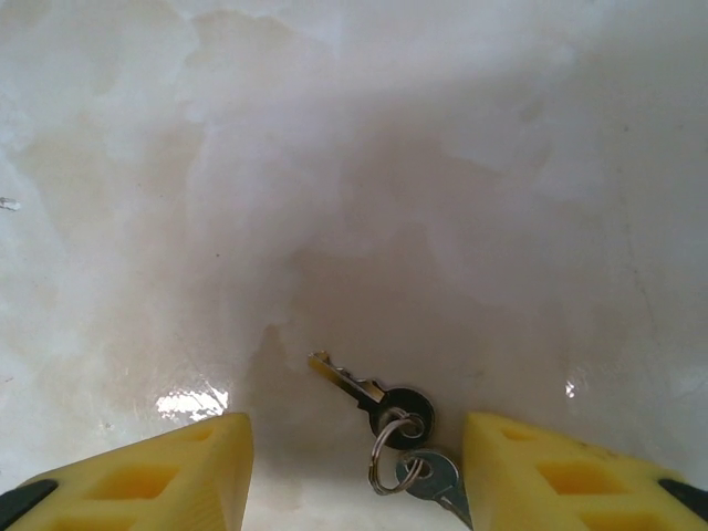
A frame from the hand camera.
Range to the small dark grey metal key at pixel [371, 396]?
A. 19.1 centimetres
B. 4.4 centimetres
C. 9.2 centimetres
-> C. 9.2 centimetres
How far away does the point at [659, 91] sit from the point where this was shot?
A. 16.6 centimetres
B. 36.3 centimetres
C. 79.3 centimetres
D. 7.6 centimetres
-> D. 7.6 centimetres
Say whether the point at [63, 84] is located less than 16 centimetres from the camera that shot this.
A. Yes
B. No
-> A. Yes
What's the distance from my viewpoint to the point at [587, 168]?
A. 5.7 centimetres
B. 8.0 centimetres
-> B. 8.0 centimetres
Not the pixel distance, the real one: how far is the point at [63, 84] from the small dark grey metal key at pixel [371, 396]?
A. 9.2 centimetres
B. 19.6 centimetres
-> A. 9.2 centimetres
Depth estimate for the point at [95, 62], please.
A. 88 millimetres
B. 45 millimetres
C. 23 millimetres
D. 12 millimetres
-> A. 88 millimetres
